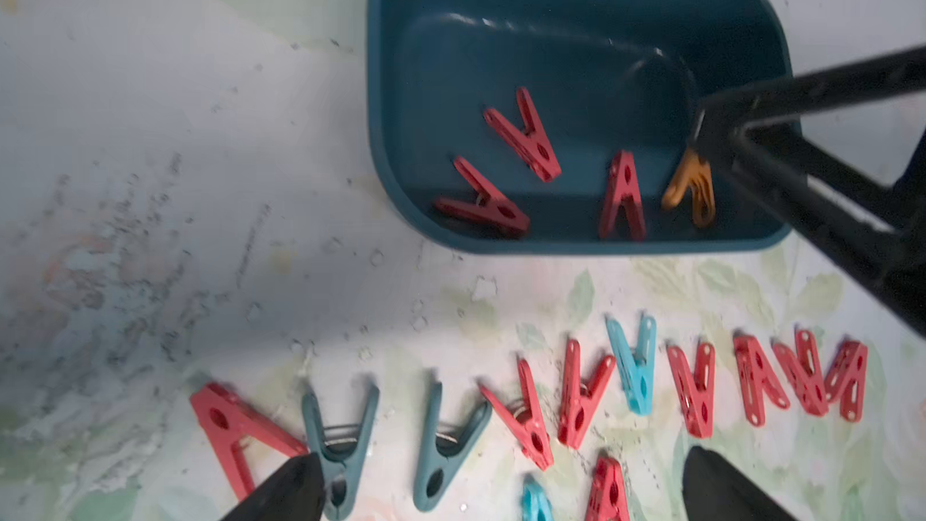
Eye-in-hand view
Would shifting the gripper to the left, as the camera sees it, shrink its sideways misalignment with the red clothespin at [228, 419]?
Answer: Yes
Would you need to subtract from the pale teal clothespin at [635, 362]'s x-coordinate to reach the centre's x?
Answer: Yes
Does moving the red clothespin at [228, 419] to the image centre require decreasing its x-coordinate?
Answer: No
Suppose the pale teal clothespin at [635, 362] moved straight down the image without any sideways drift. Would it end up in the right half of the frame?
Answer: Yes
